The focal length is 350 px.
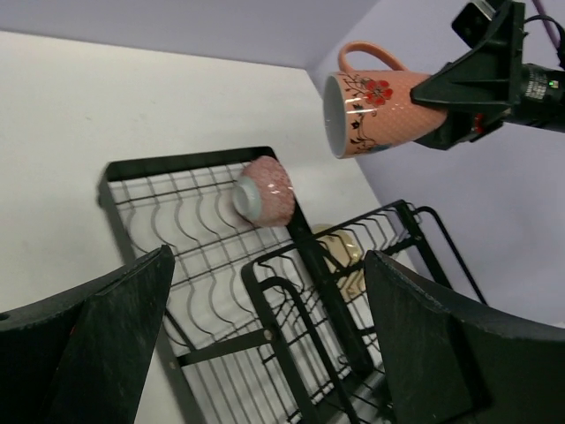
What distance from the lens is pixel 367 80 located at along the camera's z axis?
0.979 ft

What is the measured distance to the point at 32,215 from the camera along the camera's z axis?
1.333ft

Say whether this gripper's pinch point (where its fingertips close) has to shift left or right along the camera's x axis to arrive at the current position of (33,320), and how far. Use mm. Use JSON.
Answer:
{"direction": "left", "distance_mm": 47}

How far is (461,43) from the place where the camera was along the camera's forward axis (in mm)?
733

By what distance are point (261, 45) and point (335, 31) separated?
0.701 ft

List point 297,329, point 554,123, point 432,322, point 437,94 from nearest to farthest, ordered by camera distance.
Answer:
point 432,322, point 437,94, point 554,123, point 297,329

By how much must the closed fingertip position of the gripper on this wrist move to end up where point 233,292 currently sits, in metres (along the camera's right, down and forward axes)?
(-0.065, 0.099, 0.364)

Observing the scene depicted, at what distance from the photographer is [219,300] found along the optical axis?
492 mm

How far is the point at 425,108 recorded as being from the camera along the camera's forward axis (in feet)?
1.010

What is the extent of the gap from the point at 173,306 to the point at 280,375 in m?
0.195

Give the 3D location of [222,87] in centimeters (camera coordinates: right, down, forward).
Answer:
(-12.2, -26.2, 71.0)

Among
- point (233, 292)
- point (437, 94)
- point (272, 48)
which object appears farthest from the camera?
point (272, 48)

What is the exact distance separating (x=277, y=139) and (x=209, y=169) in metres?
0.229

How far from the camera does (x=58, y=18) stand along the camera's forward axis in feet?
1.647

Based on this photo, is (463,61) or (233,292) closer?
(463,61)

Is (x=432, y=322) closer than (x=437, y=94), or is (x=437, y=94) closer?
(x=432, y=322)

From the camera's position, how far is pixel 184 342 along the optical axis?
1.431ft

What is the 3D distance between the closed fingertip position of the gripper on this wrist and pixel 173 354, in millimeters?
283

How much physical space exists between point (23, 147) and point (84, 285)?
0.440 meters

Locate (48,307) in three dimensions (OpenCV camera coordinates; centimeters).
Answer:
(-5.7, 2.3, 8.3)

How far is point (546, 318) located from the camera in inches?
29.13

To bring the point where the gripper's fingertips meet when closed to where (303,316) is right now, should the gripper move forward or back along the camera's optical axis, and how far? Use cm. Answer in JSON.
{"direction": "forward", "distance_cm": 9.0}

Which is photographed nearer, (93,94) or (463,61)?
(463,61)

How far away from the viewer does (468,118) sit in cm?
35.0

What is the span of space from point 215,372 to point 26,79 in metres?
0.476

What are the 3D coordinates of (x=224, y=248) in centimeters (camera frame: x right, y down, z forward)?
(-8.7, 5.3, 53.1)

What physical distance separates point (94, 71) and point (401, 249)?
0.536 metres
